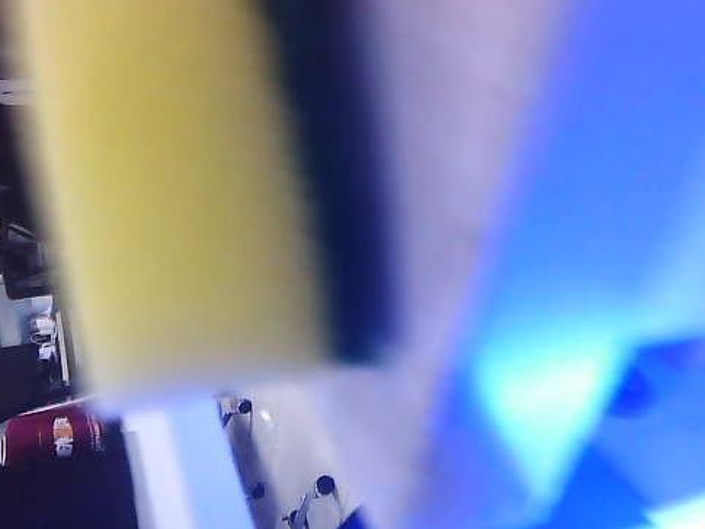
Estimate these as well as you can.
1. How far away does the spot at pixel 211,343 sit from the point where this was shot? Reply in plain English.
It's about 6.7cm away.
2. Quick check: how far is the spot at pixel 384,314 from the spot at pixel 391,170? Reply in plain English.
Roughly 1.6cm.
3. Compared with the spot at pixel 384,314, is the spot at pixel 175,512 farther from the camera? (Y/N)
Y
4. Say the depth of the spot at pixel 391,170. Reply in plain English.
The camera is 6.9cm from the spot at pixel 391,170.
